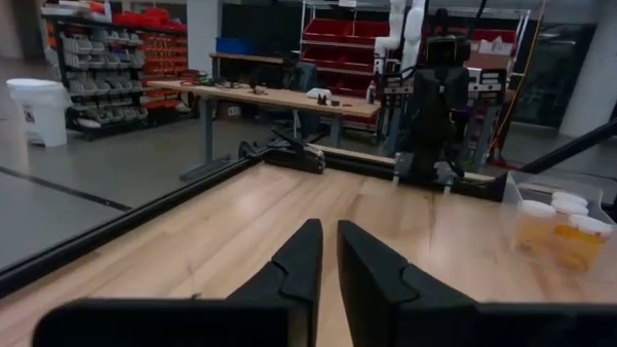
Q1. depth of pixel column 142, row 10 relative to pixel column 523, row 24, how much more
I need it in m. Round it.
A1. about 0.9 m

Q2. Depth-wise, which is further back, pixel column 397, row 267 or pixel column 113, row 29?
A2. pixel column 113, row 29

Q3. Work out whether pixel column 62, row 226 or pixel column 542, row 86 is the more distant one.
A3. pixel column 542, row 86

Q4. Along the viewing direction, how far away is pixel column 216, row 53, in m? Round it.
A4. about 4.6 m

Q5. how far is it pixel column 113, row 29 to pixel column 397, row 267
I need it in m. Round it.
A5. about 4.4 m

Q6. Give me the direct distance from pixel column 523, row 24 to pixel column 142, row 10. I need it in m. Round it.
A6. about 4.3 m

